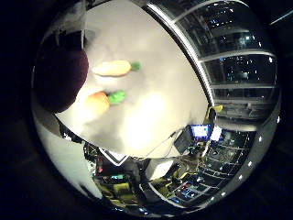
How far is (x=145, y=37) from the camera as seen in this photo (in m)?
0.38

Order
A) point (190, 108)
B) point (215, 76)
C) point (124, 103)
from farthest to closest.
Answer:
point (215, 76)
point (190, 108)
point (124, 103)

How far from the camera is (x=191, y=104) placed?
0.68 metres

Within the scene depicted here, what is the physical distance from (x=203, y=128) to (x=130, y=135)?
671 millimetres

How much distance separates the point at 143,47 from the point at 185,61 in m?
0.45

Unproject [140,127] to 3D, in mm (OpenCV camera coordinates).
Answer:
(-86, 205, 364)

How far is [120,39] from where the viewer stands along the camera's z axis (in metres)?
0.29

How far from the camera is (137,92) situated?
36.1 centimetres

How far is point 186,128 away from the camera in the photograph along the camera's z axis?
606 millimetres

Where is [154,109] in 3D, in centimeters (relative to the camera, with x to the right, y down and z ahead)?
(-0.7, 11.2, 41.8)

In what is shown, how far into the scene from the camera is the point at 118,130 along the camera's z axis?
0.29 m

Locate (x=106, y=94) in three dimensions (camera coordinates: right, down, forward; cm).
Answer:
(-22.4, 1.1, 27.2)

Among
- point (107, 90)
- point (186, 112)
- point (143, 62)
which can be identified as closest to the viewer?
point (107, 90)

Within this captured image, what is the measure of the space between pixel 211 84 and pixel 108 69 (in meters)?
3.15

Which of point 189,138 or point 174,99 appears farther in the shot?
point 189,138

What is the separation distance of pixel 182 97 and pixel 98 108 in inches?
23.34

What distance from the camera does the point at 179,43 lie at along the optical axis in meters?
1.38

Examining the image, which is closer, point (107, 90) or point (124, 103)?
point (107, 90)

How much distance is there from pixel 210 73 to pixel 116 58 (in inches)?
130.24

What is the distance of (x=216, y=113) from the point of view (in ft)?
6.26

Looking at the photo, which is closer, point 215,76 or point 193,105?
point 193,105

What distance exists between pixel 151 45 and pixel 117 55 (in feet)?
0.77

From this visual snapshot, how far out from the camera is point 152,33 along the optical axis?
404 millimetres
